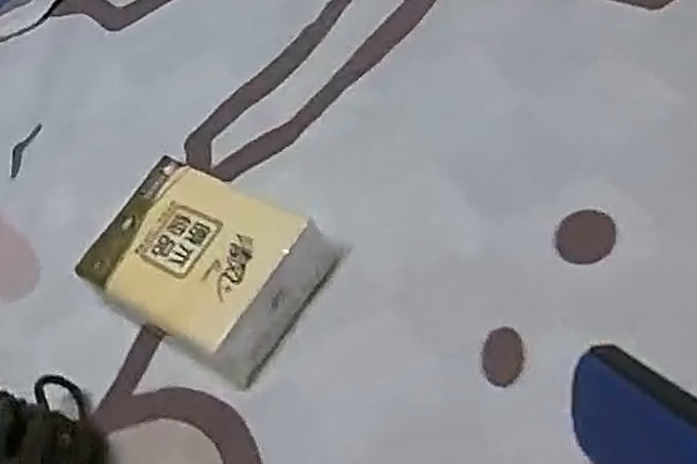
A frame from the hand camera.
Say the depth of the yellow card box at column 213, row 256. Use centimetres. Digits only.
28.4
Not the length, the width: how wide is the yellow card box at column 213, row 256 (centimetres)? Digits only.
5.1
